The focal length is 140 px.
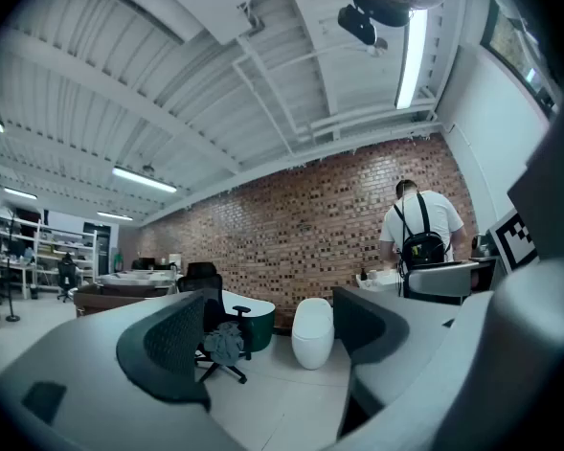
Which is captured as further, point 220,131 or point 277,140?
point 277,140

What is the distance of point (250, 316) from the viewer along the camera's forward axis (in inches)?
56.83

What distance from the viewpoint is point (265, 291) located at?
2027 mm

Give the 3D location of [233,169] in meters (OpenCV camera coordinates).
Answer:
(-0.882, -1.013, 2.425)

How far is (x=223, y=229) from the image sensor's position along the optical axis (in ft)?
8.194

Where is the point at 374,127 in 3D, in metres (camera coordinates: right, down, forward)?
(1.490, -1.513, 1.801)

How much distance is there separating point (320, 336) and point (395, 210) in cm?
122.1

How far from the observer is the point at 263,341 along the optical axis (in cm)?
148.2

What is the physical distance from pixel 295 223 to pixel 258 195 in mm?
798

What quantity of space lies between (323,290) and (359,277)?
484 mm

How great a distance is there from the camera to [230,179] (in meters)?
2.608

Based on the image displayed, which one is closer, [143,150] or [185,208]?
[143,150]

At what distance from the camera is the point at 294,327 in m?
1.309

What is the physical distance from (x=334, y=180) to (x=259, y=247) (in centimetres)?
147.0

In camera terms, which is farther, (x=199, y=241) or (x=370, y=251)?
(x=199, y=241)

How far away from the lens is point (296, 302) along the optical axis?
6.059ft

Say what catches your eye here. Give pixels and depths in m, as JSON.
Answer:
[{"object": "grey garment", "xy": [223, 341], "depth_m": 0.957}]

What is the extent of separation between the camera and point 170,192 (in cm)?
313.3
